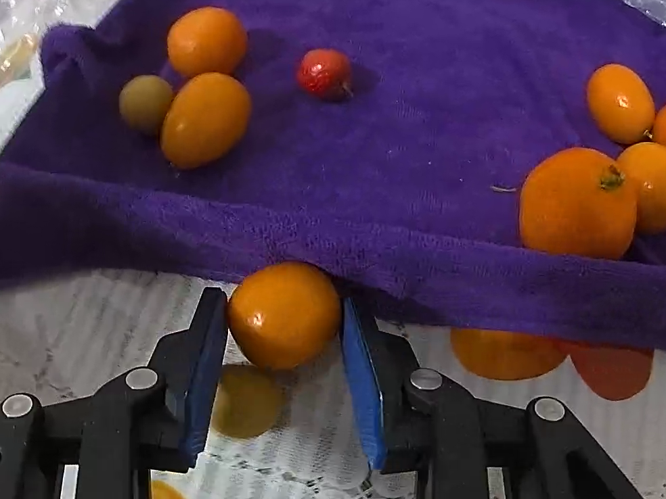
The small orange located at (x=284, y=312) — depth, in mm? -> 105
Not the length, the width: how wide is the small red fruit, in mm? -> 22
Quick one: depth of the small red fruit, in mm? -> 169
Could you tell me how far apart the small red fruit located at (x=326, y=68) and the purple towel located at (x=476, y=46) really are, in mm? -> 85
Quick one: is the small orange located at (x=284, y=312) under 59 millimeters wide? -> yep
